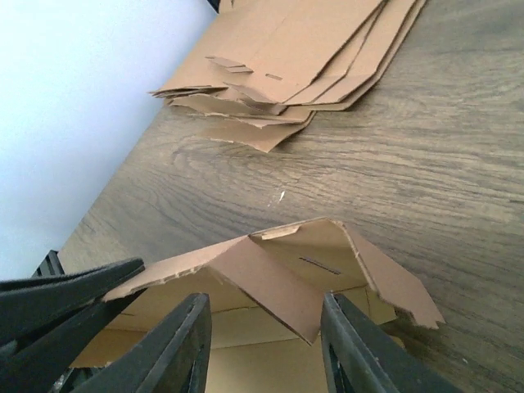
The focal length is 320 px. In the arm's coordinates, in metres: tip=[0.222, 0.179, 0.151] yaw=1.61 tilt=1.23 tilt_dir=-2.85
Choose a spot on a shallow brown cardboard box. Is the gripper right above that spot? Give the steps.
Shallow brown cardboard box: pixel (266, 278)
Where the gripper would land: (409, 387)
Offset right in the picture ≈ -0.013 m
Offset up in the picture ≈ 0.023 m
Picture right, in the arm's axes = (cos(yaw), sin(yaw)) = (cos(1.61), sin(1.61)) = (-0.039, 0.999)
Picture up, in the arm's axes = (-sin(yaw), cos(yaw)) = (-0.999, -0.039)
Move = offset right × picture right + offset up × picture up = -0.013 × (-0.039, 0.999) + 0.023 × (-0.999, -0.039) = (-0.022, -0.014) m
New position = tip + move = (0.222, 0.179) + (-0.022, -0.014) = (0.200, 0.165) m
Distance to move = √((-0.022)² + (-0.014)²) = 0.026 m
Lined up (within 0.02 m)? 0.026 ≥ 0.02, so no
